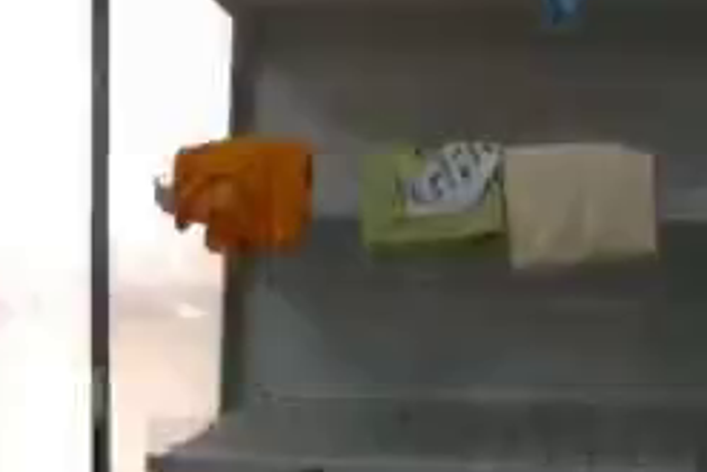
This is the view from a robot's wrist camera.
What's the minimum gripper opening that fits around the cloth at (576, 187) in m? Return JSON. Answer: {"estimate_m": 0.19}
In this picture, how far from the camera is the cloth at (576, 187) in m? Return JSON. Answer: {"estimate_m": 1.22}
